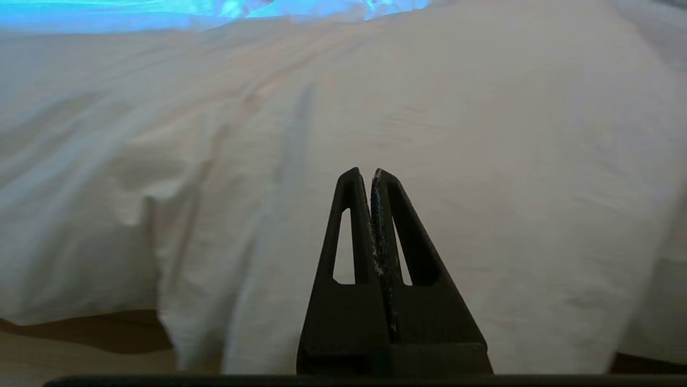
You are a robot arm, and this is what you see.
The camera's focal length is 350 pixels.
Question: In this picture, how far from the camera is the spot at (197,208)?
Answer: 38.2 centimeters

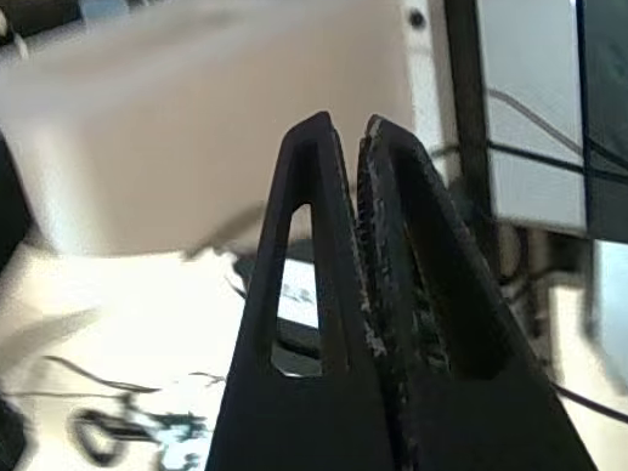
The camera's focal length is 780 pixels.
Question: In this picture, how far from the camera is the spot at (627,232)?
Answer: 49.2 centimeters

